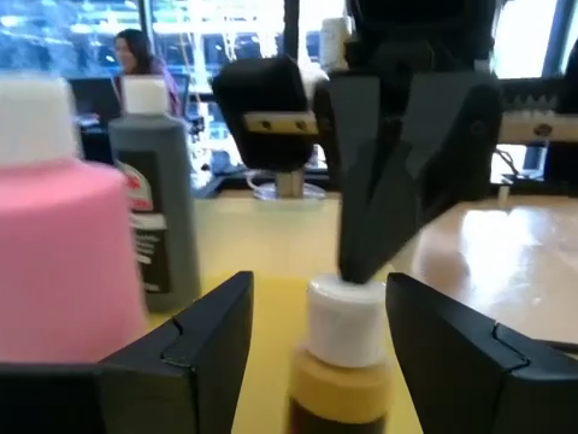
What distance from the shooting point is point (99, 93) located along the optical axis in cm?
199.6

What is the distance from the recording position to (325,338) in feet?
0.36

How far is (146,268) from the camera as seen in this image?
0.27 metres

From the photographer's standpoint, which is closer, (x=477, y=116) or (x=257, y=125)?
(x=477, y=116)

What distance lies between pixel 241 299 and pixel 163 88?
21.0 centimetres

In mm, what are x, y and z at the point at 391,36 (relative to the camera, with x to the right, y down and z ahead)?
(44, -78, 169)

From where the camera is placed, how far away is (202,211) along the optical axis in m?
0.50

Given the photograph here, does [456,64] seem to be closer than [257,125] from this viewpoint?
Yes

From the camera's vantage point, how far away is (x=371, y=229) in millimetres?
124

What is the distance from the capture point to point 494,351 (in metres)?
0.06

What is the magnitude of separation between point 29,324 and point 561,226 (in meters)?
0.53

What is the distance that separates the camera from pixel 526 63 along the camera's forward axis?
9.738 feet

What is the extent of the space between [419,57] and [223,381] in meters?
0.14

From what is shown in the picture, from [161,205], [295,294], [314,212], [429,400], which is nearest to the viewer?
[429,400]

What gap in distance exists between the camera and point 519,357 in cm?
6.2

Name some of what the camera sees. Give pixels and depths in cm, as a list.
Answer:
- grey bottle [161,199]: 25.9 cm
- white cap [346,332]: 10.7 cm

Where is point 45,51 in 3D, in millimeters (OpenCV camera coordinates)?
(-1966, -1335, 3092)

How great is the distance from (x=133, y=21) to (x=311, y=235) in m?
3.27
